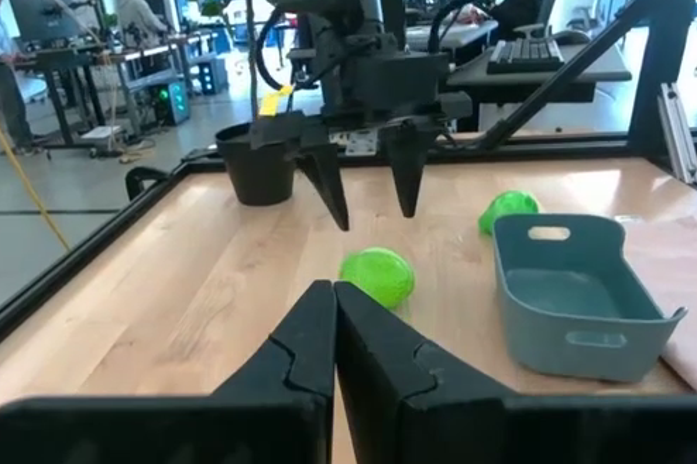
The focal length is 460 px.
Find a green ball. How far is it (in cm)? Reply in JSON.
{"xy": [378, 271], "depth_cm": 40.2}
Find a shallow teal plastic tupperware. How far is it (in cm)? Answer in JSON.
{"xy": [589, 327], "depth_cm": 28.5}
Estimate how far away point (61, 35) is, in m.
4.009
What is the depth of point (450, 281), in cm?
43.9
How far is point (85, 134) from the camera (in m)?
4.564
